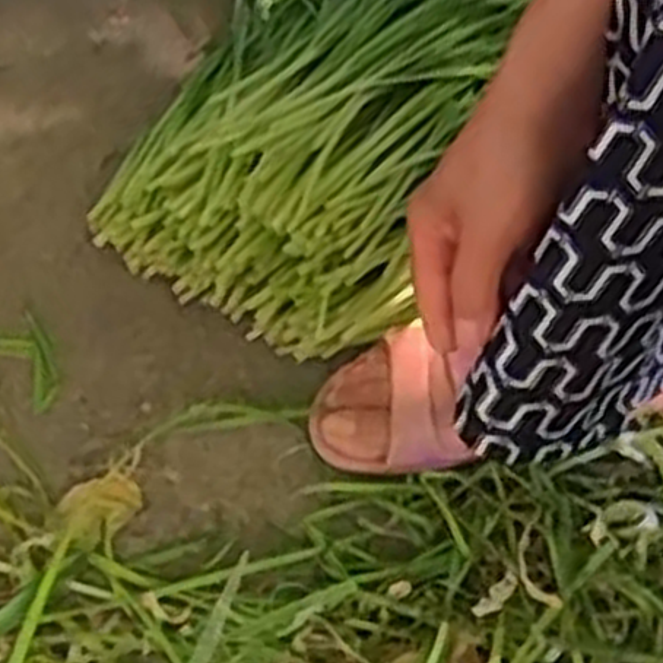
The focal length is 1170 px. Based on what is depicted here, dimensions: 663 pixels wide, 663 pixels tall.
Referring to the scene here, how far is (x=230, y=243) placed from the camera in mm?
667

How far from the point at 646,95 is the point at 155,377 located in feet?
1.169

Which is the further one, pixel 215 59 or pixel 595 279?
pixel 215 59

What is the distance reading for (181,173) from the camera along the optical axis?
68.4 centimetres

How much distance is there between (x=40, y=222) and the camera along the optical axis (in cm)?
74.8

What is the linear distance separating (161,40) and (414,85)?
24.9 cm

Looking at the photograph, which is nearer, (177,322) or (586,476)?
(586,476)

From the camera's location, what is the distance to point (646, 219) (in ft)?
1.437

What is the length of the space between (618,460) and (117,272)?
0.321 m

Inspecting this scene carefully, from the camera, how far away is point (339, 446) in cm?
63.2

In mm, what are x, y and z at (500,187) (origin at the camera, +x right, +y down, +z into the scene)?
(71, -60, 493)

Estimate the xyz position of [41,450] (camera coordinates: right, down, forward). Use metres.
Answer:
(-0.158, 0.065, 0.634)

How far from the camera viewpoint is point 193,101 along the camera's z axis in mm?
774

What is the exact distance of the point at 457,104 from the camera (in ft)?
2.339

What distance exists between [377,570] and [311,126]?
243 millimetres

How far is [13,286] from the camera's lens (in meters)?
0.711

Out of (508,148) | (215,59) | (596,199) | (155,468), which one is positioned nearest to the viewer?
(596,199)

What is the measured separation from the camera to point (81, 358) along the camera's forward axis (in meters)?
0.676

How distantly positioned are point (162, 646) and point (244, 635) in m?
0.041

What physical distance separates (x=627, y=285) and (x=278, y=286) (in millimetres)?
249

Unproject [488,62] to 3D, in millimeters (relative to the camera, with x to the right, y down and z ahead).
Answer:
(99, -170, 745)

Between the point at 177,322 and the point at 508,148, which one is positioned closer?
the point at 508,148

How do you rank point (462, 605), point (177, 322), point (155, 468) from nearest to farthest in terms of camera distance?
point (462, 605) < point (155, 468) < point (177, 322)
